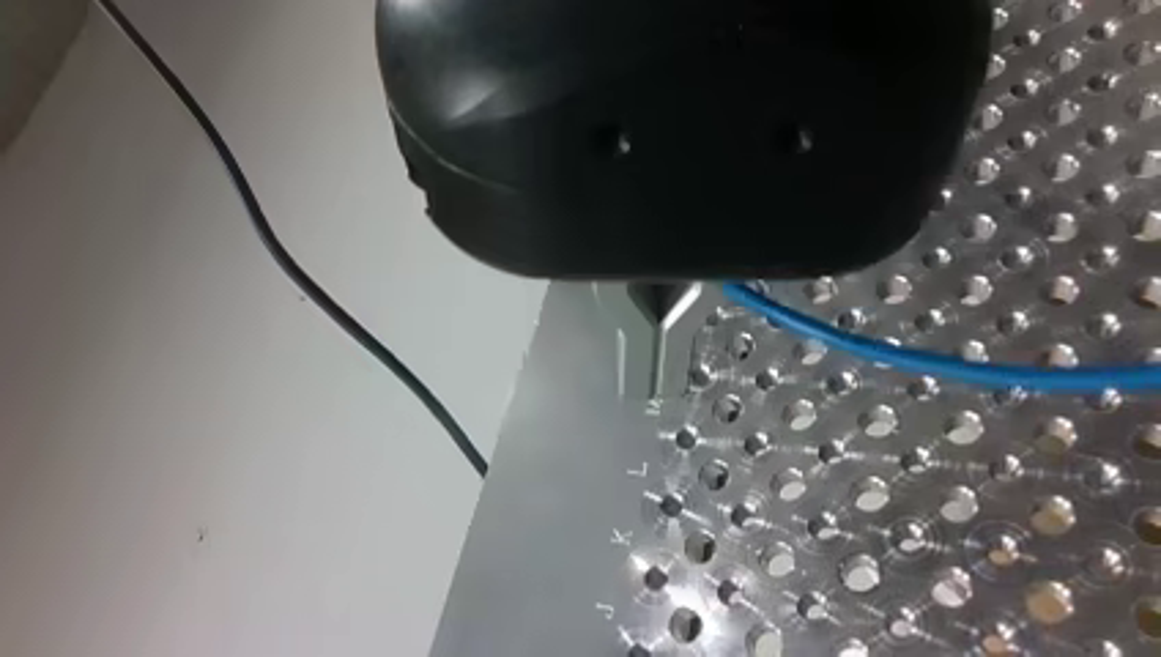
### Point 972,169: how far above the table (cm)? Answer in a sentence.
Measured up from the table, point 972,169 is at 0.0cm.

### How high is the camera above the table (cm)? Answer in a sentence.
The lens's height over the table is 21.1cm.

